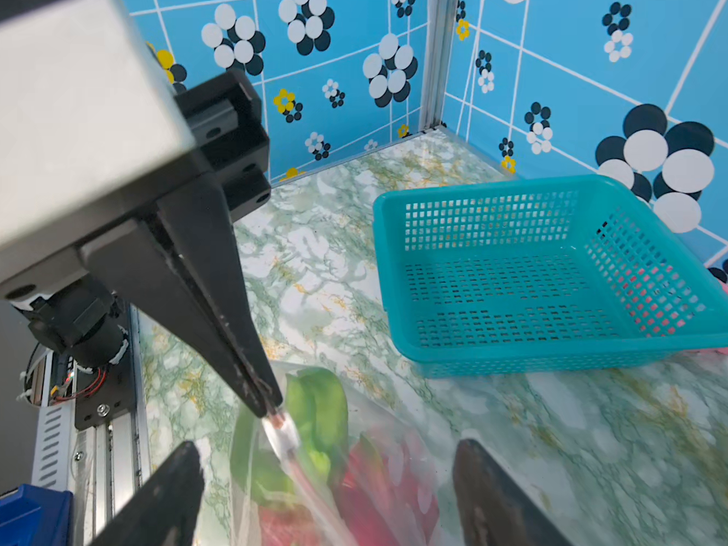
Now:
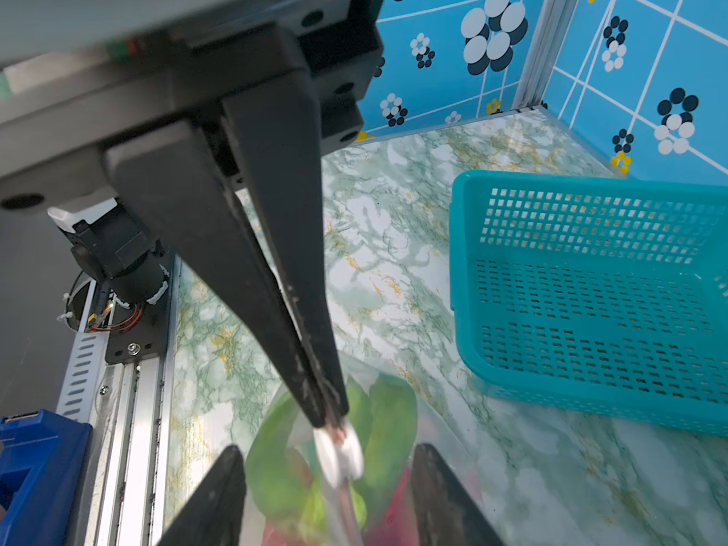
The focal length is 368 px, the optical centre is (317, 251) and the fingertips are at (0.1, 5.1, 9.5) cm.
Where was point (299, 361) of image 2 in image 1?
[237, 368]
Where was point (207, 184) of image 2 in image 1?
[152, 256]
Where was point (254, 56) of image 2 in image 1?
[174, 169]
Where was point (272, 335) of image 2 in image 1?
[214, 353]
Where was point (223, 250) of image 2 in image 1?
[171, 300]
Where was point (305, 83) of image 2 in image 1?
[211, 180]
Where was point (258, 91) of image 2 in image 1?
[180, 190]
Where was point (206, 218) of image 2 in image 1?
[154, 279]
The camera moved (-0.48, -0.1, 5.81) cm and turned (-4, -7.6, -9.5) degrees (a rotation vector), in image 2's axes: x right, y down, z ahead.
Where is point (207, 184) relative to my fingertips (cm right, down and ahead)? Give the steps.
Match in image 1: (152, 256)
Lens distortion: small
Corrected for the turn = (152, 256) rotated by (4, 7.6, 9.5) degrees = (210, 209)
Shift in y = 209 - 184 = 25 px
Pixels from centre = 209 - 251 = -42 px
Depth = (focal length × move down - pixels from centre × move ahead) / shift = (368 × (-0.1) - (-42) × 5.81) / 25 = (-36.8 - (-244.02)) / 25 = 207.22 / 25 = 8.3 cm
Right of the camera = (x - centre x) × depth / focal length = (207 - 317) × 8.3 / 368 = -2.5 cm
Down from the camera = (y - centre y) × depth / focal length = (184 - 251) × 8.3 / 368 = -1.5 cm
Offset = (right, down, depth) - fingertips = (-2.5, -1.5, 8.3) - (0.1, 5.1, 9.5) = (-2.6, -6.6, -1.2) cm
If I closed now, would that point be between the fingertips? no
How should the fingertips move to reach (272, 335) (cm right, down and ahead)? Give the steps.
Match in image 1: (214, 353)
Lens distortion: small, but non-square pixels can throw off triangulation
Depth ≈ 9.2 cm
Right of the camera ≈ -1.1 cm
Down from the camera ≈ 1.9 cm
Offset = (right, down, depth) - fingertips = (-1.1, 1.9, 9.2) - (0.1, 5.1, 9.5) = (-1.2, -3.2, -0.3) cm
If I closed now, would that point be between the fingertips? no
